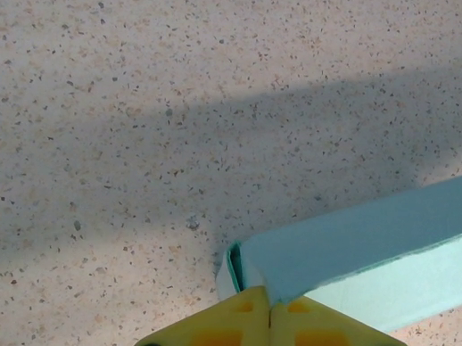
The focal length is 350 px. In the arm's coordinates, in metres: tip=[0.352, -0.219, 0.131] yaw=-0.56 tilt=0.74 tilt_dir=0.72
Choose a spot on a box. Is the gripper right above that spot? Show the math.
Box: at (409, 244)
Going straight down, the gripper lands at: (221, 285)
Offset right in the image ≈ 0.044 m
Offset up in the image ≈ 0.017 m
Image right, in the arm's axes = (cos(yaw), sin(yaw)) = (cos(-0.56), sin(-0.56)) = (0.847, -0.531)
Image up, in the arm's axes = (-sin(yaw), cos(yaw)) = (0.531, 0.847)
Move = offset right * image right + offset up * image up = 0.044 * (0.847, -0.531) + 0.017 * (0.531, 0.847) = (0.046, -0.009) m
Target = tip + move = (0.352, -0.219) + (0.046, -0.009) = (0.398, -0.228) m
Length of the move = sqrt(0.046^2 + (-0.009)^2) = 0.047 m
Lined up (within 0.02 m)? 0.047 >= 0.02, so no
